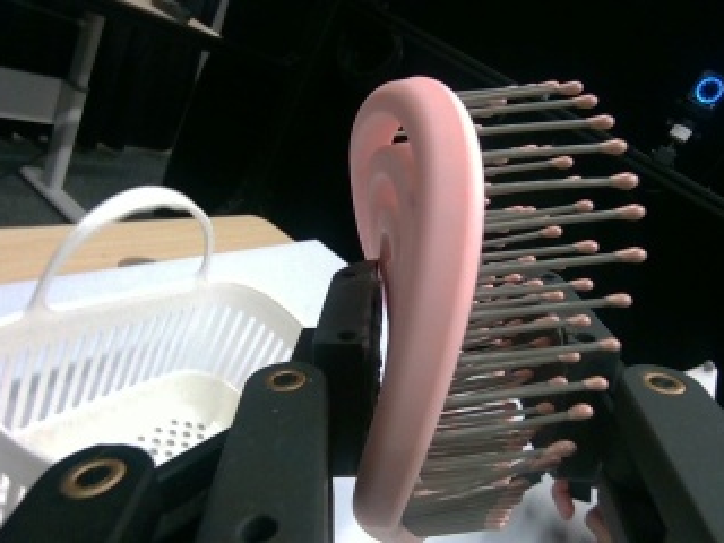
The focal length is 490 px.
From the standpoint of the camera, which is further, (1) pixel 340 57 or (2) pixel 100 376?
(1) pixel 340 57

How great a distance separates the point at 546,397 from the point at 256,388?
0.046 m

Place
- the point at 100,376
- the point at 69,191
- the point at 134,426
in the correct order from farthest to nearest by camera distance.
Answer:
the point at 69,191, the point at 134,426, the point at 100,376

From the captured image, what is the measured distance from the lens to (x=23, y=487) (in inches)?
6.77

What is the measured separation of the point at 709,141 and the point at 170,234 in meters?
1.193

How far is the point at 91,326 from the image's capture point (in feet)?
0.799

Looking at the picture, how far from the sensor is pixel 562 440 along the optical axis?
78 mm

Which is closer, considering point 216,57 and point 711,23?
point 711,23

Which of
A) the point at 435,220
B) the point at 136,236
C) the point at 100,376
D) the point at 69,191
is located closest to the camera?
the point at 435,220

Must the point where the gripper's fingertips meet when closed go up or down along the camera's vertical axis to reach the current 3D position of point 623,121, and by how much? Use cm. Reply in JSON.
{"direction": "up", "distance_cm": 38.5}

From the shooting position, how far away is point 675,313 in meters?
1.172

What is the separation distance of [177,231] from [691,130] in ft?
3.833

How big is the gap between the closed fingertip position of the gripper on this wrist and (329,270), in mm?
506

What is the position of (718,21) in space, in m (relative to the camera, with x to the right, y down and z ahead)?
(0.813, -0.571, 1.050)

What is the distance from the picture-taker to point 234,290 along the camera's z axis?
30.7cm

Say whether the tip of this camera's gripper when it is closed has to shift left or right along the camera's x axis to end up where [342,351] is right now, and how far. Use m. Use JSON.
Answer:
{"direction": "left", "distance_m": 0.022}

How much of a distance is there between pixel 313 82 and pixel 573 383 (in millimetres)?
1588

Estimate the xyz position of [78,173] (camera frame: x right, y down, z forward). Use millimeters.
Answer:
(-1064, -371, 1931)

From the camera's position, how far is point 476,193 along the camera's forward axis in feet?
0.201

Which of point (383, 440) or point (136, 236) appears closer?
point (383, 440)

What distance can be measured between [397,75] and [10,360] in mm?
1401

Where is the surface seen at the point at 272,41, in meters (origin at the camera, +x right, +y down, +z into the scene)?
(-0.264, -0.688, 1.491)

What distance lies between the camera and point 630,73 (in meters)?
1.154

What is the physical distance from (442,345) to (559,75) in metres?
1.377

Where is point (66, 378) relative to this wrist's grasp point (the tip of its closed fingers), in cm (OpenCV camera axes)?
(-16.2, 4.5, 13.7)

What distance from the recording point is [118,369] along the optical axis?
27.7 cm

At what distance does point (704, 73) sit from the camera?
1078mm
